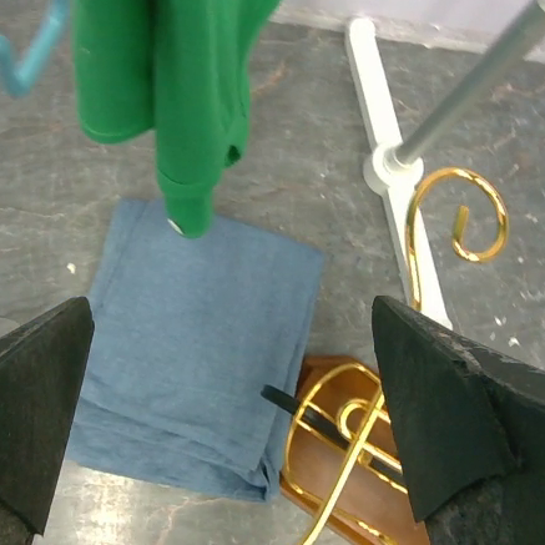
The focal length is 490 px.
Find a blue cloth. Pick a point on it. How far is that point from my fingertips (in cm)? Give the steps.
Where the fingertips would meet: at (229, 308), depth ≈ 14.9 cm
Blue cloth: at (202, 319), depth ≈ 45.3 cm
Forward = object depth - fingertip depth = 45.3 - 14.9 = 30.4 cm
Right of the fingertips ≈ -3.0 cm
Down from the fingertips ≈ 5.0 cm
Total distance = √(forward² + right² + down²) = √(30.4² + (-3.0)² + 5.0²) = 31.0 cm
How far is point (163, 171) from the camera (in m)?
0.299
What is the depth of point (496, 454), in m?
0.079
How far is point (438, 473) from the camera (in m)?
0.101
